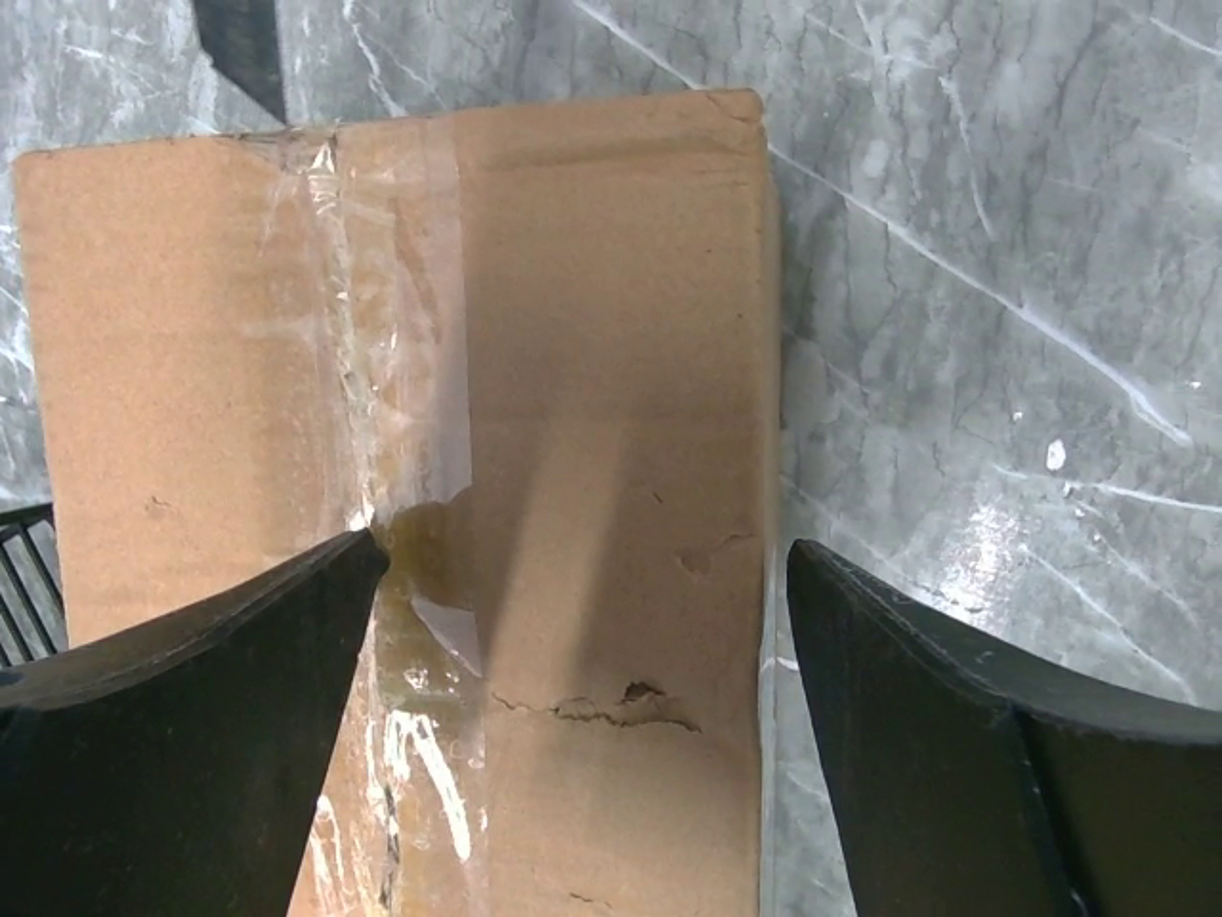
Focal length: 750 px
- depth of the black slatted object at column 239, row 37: 256mm
